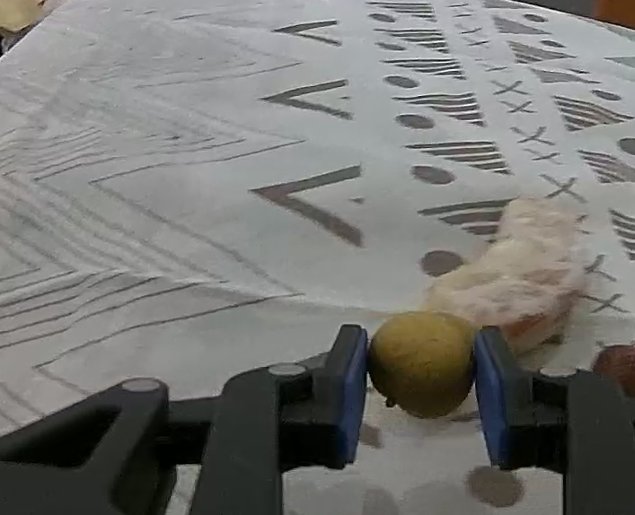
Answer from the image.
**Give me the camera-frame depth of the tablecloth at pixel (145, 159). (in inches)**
10.4 inches

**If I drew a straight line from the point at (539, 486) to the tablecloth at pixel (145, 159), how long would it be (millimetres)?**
191 millimetres

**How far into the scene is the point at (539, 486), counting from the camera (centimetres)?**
18.0 centimetres

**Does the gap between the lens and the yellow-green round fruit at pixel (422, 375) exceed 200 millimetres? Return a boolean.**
false

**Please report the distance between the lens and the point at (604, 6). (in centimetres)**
63.1 centimetres

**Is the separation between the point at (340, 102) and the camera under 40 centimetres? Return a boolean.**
true

